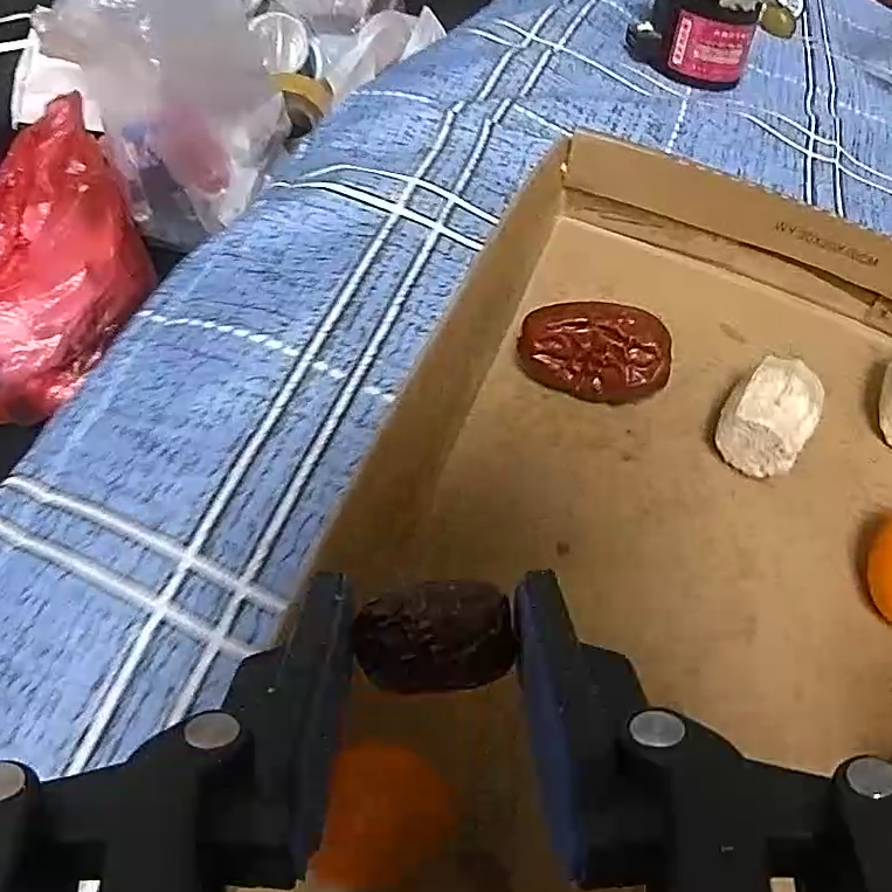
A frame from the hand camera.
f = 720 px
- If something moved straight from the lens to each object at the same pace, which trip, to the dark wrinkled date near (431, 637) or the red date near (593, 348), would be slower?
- The red date
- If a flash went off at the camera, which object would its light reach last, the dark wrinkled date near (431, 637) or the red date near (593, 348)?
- The red date
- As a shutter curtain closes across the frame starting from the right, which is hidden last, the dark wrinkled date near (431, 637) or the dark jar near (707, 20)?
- The dark wrinkled date
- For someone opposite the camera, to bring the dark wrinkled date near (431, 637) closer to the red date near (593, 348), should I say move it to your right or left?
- Left
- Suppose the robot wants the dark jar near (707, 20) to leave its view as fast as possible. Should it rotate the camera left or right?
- Left
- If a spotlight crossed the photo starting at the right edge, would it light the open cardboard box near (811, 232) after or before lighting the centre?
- Before
